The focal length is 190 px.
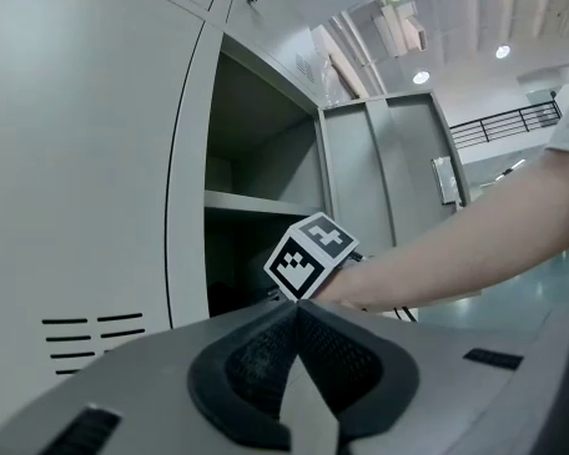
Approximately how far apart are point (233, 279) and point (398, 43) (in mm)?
6212

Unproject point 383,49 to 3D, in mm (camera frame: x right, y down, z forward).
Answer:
(2566, -4594, 3232)

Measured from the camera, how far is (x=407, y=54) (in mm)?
3282

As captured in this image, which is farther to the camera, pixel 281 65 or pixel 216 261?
pixel 216 261

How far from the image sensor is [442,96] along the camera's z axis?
145.04 inches

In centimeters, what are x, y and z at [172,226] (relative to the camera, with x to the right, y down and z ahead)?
(-8.3, 0.1, 13.0)

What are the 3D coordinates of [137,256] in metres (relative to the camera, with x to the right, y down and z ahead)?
(-0.098, 0.021, 0.110)

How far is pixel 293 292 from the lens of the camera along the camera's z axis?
202mm

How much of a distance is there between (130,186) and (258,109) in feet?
1.07

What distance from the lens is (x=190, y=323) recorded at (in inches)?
5.18

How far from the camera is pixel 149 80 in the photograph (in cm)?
11.1

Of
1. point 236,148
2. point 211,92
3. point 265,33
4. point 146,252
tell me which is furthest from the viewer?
point 236,148

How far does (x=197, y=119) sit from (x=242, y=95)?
0.21 metres

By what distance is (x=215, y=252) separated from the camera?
1.925 feet

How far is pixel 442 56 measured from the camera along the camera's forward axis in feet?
9.75

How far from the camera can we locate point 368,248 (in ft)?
1.05

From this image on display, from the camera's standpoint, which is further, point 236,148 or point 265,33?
point 236,148

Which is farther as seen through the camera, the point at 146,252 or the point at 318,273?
the point at 318,273

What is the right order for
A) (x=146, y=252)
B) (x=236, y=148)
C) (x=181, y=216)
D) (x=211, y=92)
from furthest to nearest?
1. (x=236, y=148)
2. (x=211, y=92)
3. (x=181, y=216)
4. (x=146, y=252)

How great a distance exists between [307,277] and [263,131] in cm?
40.1

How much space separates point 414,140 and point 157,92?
1.347 ft

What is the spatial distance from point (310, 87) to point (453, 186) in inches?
13.74

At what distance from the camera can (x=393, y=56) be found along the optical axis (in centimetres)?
344.0
